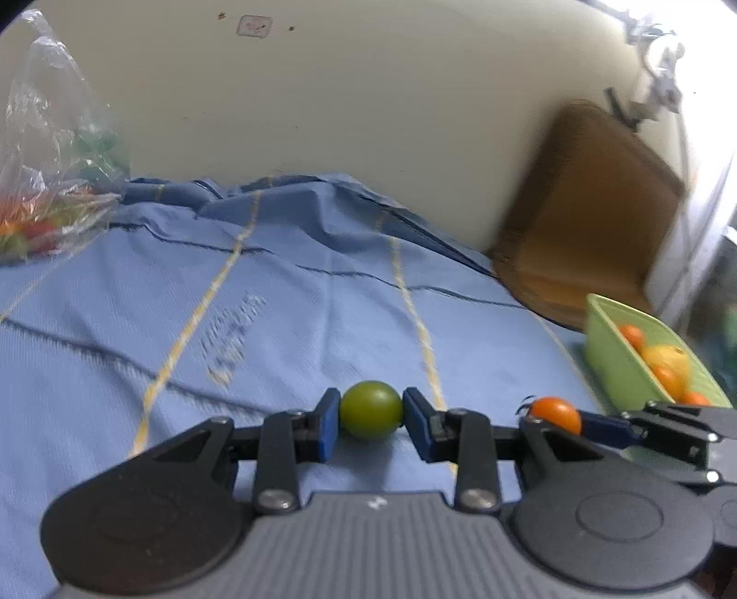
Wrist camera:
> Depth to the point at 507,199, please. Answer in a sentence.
The distance between the lens and the point at 507,199 is 0.409 metres.
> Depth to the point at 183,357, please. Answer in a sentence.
The distance between the lens and the point at 183,357 is 0.172 metres.
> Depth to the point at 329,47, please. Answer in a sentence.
The distance between the lens and the point at 329,47 is 0.270 metres.
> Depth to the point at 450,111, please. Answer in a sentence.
The distance between the lens and the point at 450,111 is 0.333 metres.
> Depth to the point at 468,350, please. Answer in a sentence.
The distance between the lens and the point at 468,350 is 0.258 metres.
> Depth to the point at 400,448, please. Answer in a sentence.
The distance between the lens and the point at 400,448 is 0.168 metres.
